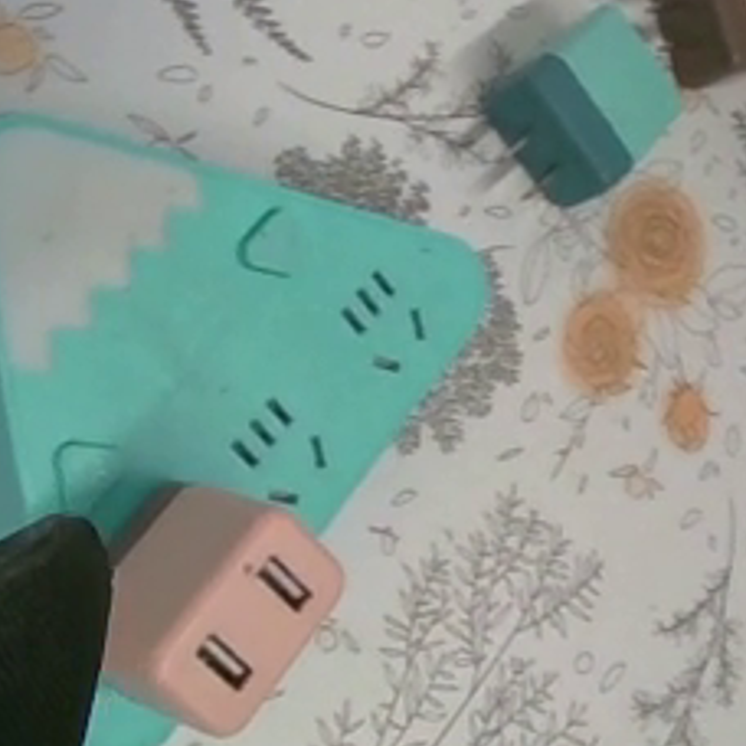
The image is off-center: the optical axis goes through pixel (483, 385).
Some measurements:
- Provide the 3D position vector of the teal plug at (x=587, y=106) in the camera's frame, axes x forward, y left, z up, in cm.
= (35.9, -2.9, 7.8)
